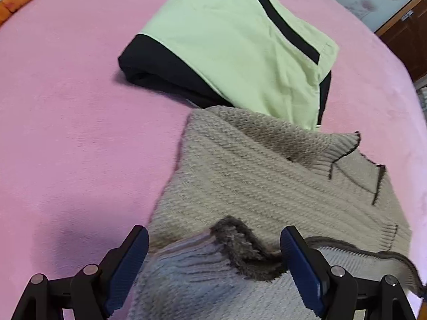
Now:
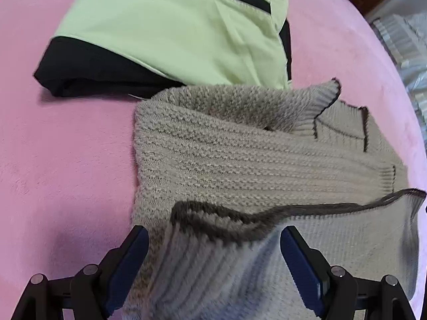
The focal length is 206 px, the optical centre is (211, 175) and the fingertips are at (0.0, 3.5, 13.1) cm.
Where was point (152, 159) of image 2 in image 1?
[194, 153]
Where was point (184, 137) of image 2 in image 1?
[222, 145]
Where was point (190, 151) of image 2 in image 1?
[224, 158]
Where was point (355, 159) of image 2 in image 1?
[360, 207]
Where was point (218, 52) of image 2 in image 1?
[266, 87]
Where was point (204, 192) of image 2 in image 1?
[225, 191]
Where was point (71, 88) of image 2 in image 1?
[144, 79]
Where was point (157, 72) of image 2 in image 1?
[215, 90]
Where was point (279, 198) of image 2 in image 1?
[282, 214]
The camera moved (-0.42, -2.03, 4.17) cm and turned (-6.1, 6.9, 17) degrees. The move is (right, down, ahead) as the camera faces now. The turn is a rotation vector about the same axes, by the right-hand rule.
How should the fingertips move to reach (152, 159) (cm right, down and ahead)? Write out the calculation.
In image 1: (194, 153)
Lens distortion: small
Corrected for the turn = (194, 153) rotated by (6.1, -6.9, -17) degrees = (159, 140)
Parallax in y = 140 - 159 = -19 px
Pixels from centre = 140 - 175 = -35 px
Depth = (focal length * move down - pixels from centre * move ahead) / parallax = (206 * (-2.03) - (-35) * 4.17) / (-19) = (-418.18 - (-145.95)) / (-19) = -272.23 / (-19) = 14.3 cm
Right of the camera = (x - centre x) * depth / focal length = (152 - 211) * 14.3 / 206 = -4.1 cm
Down from the camera = (y - centre y) * depth / focal length = (159 - 175) * 14.3 / 206 = -1.1 cm
From the fingertips = (right, down, depth) - fingertips = (-4.1, -1.1, 14.3) - (0.0, 3.5, 13.1) = (-4.1, -4.6, 1.2) cm
Between the fingers? no
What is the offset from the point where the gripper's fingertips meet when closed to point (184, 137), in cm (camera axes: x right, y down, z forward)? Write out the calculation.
In image 1: (222, 145)
Lens distortion: small
Corrected for the turn = (222, 145) rotated by (6.1, -6.9, -17) degrees = (185, 124)
Parallax in y = 124 - 137 = -13 px
Pixels from centre = 124 - 175 = -51 px
Depth = (focal length * move down - pixels from centre * move ahead) / parallax = (206 * (-2.03) - (-51) * 4.17) / (-13) = (-418.18 - (-212.67)) / (-13) = -205.51 / (-13) = 15.8 cm
Right of the camera = (x - centre x) * depth / focal length = (184 - 211) * 15.8 / 206 = -2.1 cm
Down from the camera = (y - centre y) * depth / focal length = (137 - 175) * 15.8 / 206 = -2.9 cm
From the fingertips = (right, down, depth) - fingertips = (-2.1, -2.9, 15.8) - (0.0, 3.5, 13.1) = (-2.1, -6.4, 2.7) cm
Between the fingers? no
